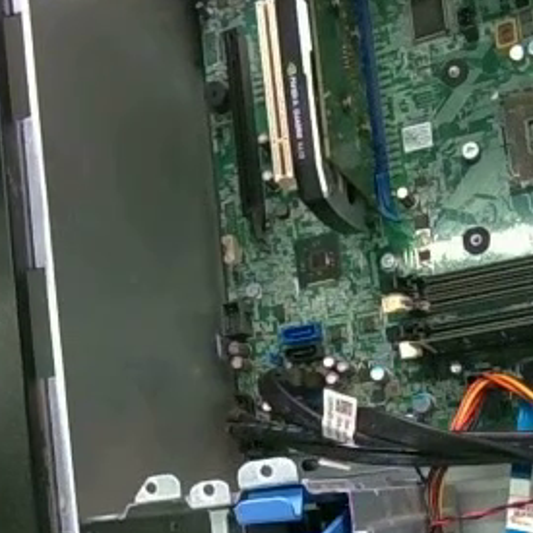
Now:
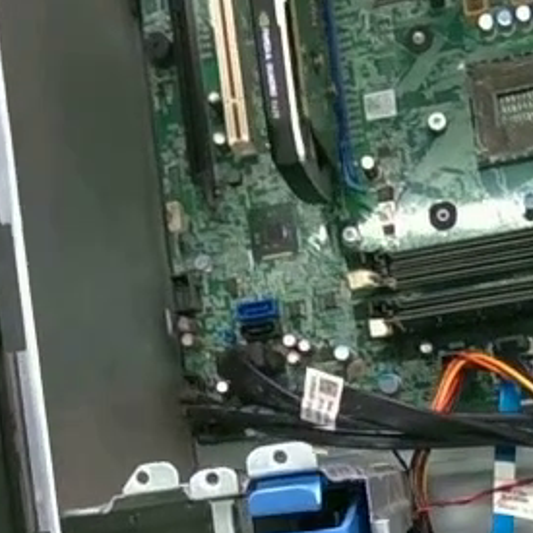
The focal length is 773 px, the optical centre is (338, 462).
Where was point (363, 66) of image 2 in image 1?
[402, 102]
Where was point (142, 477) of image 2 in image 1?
[151, 488]
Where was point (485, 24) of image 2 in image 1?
[516, 54]
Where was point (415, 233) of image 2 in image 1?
[449, 258]
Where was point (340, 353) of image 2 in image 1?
[375, 374]
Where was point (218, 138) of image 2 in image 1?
[266, 176]
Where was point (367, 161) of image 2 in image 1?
[402, 192]
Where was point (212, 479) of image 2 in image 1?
[208, 490]
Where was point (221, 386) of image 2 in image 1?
[266, 405]
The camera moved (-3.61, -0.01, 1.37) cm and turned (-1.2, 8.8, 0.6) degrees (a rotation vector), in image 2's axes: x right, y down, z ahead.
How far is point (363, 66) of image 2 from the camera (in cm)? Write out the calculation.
In image 1: (402, 102)
Lens distortion: small
Corrected for the turn = (402, 102) rotated by (1.2, -8.8, -0.6) degrees = (279, 82)
Disparity in x = 279 - 363 = -84 px
Pixels from centre = 279 - 338 = -59 px
Depth = (focal length * move right - pixels from centre * move ahead) / disparity = (773 * (-3.61) - (-59) * 1.37) / (-84) = (-2790.53 - (-80.83)) / (-84) = -2709.7 / (-84) = 32.3 cm
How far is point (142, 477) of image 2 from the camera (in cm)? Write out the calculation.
In image 1: (151, 488)
Lens distortion: small
Corrected for the turn = (151, 488) rotated by (1.2, -8.8, -0.6) degrees = (20, 475)
Disparity in x = 20 - 142 = -122 px
Pixels from centre = 20 - 338 = -318 px
Depth = (focal length * move right - pixels from centre * move ahead) / disparity = (773 * (-3.61) - (-318) * 1.37) / (-122) = (-2790.53 - (-435.66)) / (-122) = -2354.87 / (-122) = 19.3 cm
